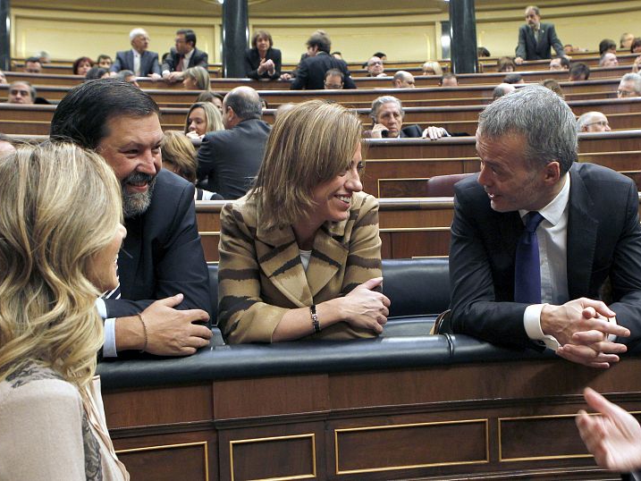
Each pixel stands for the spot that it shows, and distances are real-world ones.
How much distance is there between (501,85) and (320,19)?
7.45 m

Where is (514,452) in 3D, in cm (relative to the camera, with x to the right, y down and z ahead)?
(34, 37, 131)

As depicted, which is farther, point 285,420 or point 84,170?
point 285,420

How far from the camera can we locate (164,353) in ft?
4.17

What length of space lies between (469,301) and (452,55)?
7547mm

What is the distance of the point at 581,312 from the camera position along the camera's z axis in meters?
1.32

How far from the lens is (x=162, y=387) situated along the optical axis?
1231 mm

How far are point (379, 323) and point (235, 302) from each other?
29 centimetres

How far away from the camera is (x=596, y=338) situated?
126 cm

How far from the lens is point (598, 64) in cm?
879

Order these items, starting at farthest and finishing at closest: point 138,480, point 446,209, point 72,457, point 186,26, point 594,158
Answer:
point 186,26
point 594,158
point 446,209
point 138,480
point 72,457

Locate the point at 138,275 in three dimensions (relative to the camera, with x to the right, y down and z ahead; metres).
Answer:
(-0.37, 0.07, 1.54)

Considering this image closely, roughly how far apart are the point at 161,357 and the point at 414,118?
15.4 feet

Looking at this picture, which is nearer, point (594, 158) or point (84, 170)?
point (84, 170)

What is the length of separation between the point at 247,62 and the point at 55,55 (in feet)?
17.4

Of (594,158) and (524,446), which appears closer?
(524,446)

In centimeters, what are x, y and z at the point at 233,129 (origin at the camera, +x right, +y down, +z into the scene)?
(-43, -55, 371)

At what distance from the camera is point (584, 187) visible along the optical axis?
1572mm

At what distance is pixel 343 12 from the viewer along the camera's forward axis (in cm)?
1224

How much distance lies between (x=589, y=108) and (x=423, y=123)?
124cm

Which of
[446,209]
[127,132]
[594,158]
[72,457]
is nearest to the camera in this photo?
[72,457]

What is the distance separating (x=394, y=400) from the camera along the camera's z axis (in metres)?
1.29

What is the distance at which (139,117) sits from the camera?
154cm
